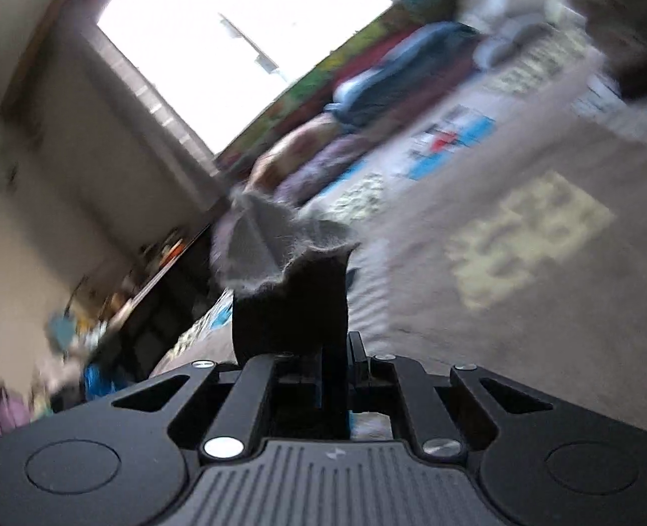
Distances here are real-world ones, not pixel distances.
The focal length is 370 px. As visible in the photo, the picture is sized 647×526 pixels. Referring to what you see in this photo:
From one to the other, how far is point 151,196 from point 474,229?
1.874 meters

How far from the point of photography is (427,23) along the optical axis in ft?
4.233

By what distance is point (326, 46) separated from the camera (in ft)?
5.026

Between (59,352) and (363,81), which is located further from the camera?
(59,352)

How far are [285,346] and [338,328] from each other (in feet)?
0.057

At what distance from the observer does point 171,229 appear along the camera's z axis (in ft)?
6.327

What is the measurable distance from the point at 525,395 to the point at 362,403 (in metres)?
0.041

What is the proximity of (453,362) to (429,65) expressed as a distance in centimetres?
108.2

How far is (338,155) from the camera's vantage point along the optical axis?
1179 millimetres

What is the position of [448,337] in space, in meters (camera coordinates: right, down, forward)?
(0.090, 0.054, 0.255)

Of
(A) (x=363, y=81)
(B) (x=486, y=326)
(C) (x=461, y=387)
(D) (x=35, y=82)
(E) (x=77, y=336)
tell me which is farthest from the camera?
(D) (x=35, y=82)

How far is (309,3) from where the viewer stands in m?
1.442

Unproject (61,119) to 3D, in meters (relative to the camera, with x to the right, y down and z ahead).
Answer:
(-1.566, -0.836, 1.694)

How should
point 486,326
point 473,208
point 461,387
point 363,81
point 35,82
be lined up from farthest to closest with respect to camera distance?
point 35,82 > point 363,81 > point 473,208 > point 486,326 > point 461,387

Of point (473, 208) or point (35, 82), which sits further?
point (35, 82)

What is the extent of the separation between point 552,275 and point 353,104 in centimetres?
105.7

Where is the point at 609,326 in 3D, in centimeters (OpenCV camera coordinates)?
(15.3, 3.5, 15.5)

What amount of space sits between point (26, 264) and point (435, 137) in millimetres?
1970

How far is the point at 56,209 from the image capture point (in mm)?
1799

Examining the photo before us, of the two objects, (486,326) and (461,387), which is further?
(486,326)

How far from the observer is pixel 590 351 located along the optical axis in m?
0.155

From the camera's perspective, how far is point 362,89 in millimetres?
1119

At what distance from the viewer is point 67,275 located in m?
1.680
